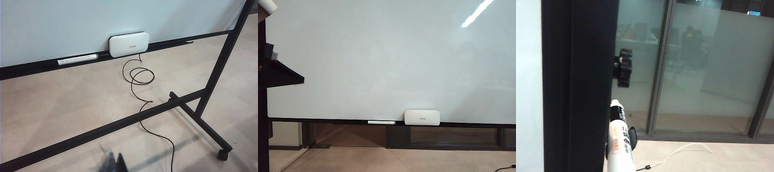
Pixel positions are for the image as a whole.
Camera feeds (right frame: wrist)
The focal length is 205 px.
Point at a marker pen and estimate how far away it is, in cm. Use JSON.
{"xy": [621, 154], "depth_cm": 11.3}
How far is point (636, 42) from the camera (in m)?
1.55
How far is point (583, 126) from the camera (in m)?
0.11
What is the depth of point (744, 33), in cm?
161.8
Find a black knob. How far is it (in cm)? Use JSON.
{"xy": [623, 68], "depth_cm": 11.1}
